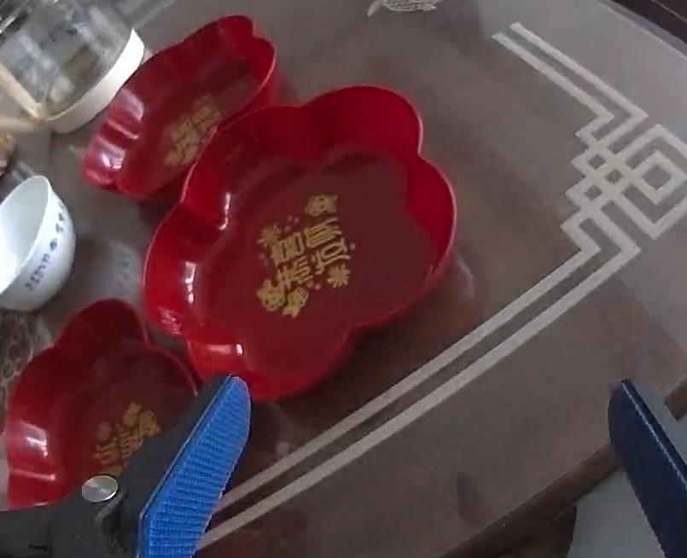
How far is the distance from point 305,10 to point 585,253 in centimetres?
33.4

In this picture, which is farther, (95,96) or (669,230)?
(95,96)

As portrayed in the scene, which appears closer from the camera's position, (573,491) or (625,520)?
(573,491)

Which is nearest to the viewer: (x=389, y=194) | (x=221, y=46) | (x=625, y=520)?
(x=389, y=194)

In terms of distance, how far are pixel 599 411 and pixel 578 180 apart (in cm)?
11.9

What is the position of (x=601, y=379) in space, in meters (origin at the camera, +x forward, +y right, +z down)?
(0.205, 0.109, 0.045)

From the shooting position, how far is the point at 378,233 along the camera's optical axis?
0.911 ft

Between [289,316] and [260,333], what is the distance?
0.063ft

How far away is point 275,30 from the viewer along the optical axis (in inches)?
16.82

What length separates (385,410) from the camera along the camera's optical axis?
0.788 feet

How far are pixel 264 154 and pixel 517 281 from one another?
6.96 inches

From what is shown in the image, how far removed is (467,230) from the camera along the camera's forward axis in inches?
10.35

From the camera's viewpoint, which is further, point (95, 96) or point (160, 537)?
point (95, 96)

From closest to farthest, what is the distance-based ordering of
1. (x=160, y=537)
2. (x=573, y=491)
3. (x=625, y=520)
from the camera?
1. (x=160, y=537)
2. (x=573, y=491)
3. (x=625, y=520)

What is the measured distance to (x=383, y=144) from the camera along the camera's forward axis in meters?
0.294

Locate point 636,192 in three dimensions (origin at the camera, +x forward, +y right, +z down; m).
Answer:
(0.231, 0.145, -0.042)

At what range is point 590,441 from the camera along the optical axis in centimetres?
19.6

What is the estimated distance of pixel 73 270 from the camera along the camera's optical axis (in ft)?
1.288

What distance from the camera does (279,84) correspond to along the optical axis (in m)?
0.384

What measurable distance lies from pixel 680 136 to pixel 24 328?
497 millimetres

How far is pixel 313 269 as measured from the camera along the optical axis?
28.5cm

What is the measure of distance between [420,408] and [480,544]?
0.068m

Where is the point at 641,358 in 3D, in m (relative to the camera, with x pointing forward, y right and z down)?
(0.200, 0.127, 0.037)
